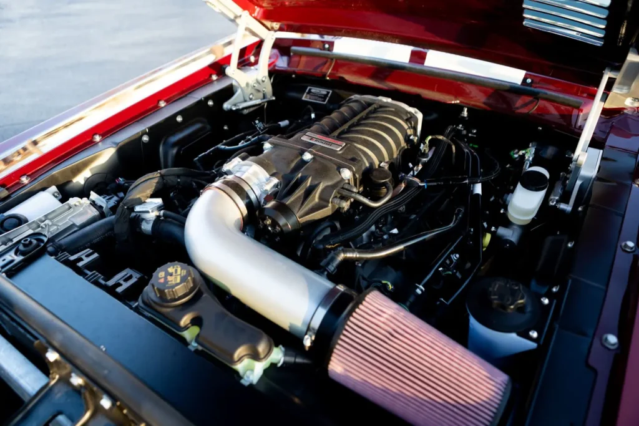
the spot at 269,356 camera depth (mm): 984
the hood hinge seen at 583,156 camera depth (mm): 1343
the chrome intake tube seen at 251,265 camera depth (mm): 1084
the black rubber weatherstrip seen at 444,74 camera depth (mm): 1653
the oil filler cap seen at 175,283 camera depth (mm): 1027
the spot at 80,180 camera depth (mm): 1526
